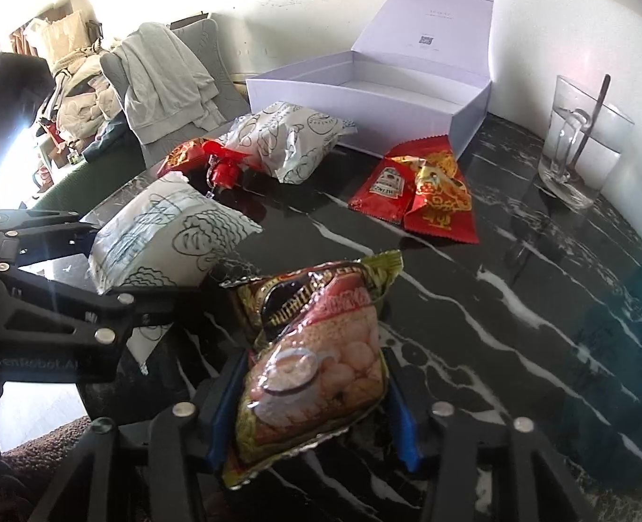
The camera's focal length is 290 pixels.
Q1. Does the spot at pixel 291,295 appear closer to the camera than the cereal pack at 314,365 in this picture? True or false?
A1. false

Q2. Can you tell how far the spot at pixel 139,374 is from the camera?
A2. about 0.126 m

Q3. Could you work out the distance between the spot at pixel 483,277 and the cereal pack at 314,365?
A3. about 0.125 m

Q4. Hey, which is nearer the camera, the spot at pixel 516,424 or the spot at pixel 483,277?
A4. the spot at pixel 516,424

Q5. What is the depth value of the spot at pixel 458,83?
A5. about 0.315 m

